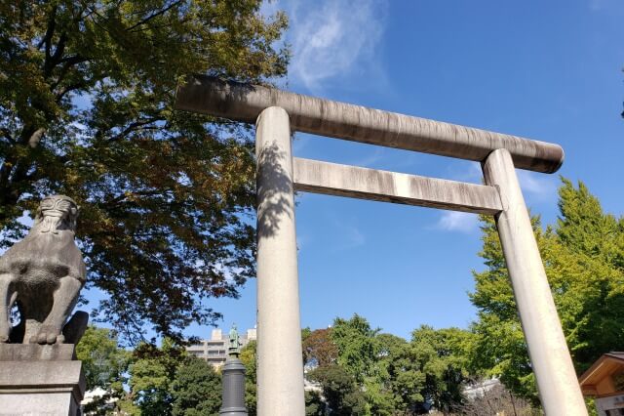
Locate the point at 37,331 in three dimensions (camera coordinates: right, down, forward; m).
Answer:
(-2.32, 1.04, 3.79)

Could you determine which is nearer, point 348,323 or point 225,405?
point 225,405

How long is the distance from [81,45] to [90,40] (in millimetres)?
278

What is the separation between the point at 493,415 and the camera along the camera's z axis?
28172mm

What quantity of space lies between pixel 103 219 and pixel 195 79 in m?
3.01

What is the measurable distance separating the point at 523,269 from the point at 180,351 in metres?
8.41

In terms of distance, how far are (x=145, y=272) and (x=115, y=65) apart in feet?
15.5

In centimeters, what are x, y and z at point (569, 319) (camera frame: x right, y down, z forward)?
(986, 427, 1719)

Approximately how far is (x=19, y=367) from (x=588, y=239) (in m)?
27.1

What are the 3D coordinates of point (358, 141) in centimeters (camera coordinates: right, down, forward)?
(69, -100, 672)

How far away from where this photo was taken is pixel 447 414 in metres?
35.2

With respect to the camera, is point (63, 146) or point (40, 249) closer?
point (40, 249)

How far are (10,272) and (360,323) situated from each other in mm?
41258

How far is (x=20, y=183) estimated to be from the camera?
766 cm

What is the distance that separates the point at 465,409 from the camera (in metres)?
32.9

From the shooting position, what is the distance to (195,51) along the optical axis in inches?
296

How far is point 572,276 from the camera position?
17.5 metres

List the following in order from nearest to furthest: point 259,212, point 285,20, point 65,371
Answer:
point 65,371, point 259,212, point 285,20

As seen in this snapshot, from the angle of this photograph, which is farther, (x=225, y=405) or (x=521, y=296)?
(x=225, y=405)

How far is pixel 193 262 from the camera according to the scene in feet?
32.9

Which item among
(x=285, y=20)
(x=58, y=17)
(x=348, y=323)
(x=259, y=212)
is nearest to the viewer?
(x=259, y=212)

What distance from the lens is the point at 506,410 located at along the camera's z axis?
90.2 feet

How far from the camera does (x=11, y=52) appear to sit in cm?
712
